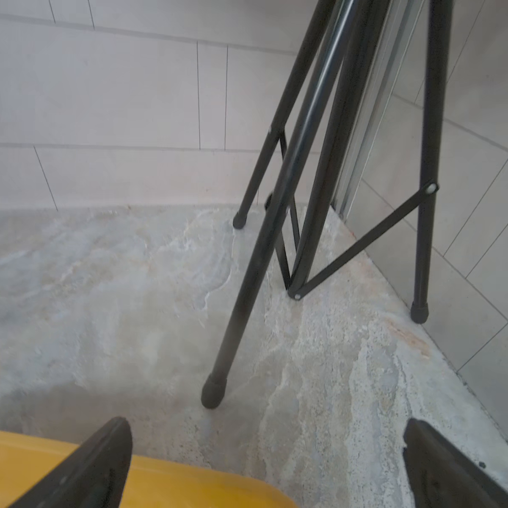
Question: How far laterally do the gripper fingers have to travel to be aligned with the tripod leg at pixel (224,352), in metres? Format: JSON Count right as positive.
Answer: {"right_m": -0.033}

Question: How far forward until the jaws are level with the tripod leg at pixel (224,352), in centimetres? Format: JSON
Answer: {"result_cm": 10.1}

